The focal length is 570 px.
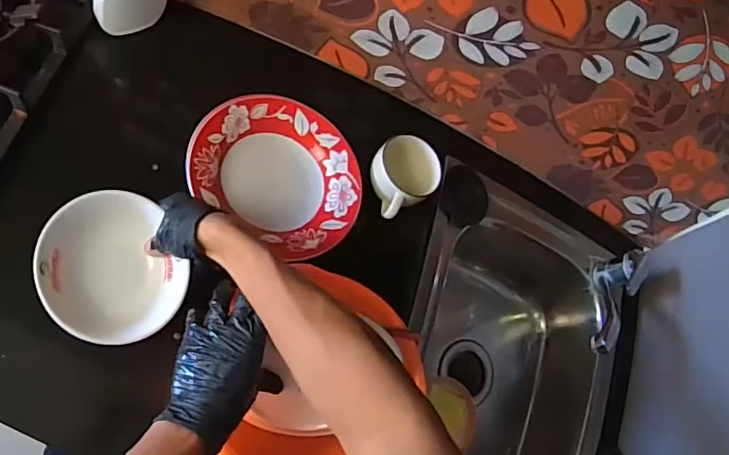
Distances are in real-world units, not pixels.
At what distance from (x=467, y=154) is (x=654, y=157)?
0.312 m

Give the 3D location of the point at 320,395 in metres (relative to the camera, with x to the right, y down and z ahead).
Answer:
(-0.029, 0.122, 0.408)

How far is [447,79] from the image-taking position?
31.27 inches

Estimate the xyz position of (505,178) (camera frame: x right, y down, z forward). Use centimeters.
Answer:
(23.7, -7.7, 92.4)

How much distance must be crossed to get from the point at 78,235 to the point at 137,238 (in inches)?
2.49

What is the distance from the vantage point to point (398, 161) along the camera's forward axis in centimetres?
73.0

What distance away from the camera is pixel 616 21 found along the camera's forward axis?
624 mm

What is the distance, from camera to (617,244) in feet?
3.321

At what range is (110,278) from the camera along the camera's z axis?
1.812ft

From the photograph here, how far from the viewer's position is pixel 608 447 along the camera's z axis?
0.816 meters

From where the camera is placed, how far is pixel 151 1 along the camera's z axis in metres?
0.680

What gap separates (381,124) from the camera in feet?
2.960

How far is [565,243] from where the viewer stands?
0.881 m

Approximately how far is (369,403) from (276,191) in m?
0.366

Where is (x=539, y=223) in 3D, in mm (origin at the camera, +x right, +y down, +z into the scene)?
(274, -7, 855)

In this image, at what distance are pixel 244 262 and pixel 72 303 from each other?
220 millimetres
